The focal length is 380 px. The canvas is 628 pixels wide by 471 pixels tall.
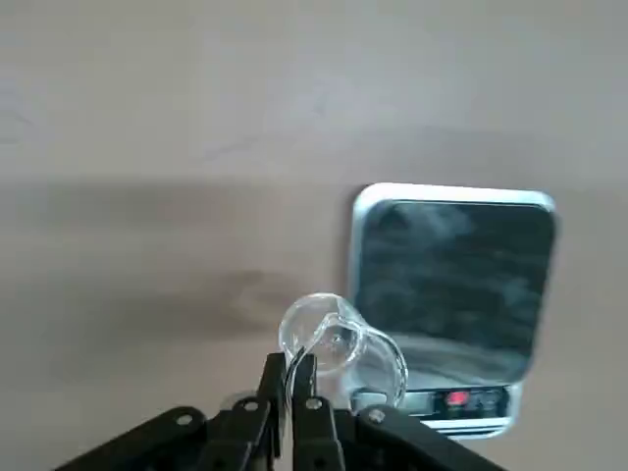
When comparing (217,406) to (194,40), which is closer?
(194,40)

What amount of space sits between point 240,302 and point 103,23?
0.642ft

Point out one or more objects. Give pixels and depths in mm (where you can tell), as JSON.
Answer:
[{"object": "clear cup", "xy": [343, 348]}, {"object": "scale", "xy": [451, 294], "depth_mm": 267}]

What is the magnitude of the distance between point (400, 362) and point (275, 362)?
0.09 m

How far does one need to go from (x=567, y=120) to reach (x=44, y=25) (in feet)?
1.15

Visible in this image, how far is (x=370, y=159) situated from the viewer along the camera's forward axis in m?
0.26

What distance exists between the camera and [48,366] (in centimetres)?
26.3

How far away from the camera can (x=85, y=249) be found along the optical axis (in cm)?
25.1

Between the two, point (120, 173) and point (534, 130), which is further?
point (534, 130)

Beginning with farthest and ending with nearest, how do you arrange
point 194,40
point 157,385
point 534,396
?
1. point 534,396
2. point 157,385
3. point 194,40

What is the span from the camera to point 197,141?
0.808ft

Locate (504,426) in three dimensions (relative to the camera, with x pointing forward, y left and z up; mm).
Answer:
(294, -148, -148)

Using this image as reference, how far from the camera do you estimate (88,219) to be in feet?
0.81

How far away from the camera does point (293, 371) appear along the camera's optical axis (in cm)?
13.6

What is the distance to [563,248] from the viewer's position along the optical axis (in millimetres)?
297

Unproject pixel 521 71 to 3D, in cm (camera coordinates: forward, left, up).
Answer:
(26.3, -14.4, 11.6)

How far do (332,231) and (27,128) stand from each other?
202mm

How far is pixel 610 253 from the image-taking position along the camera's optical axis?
0.994 ft
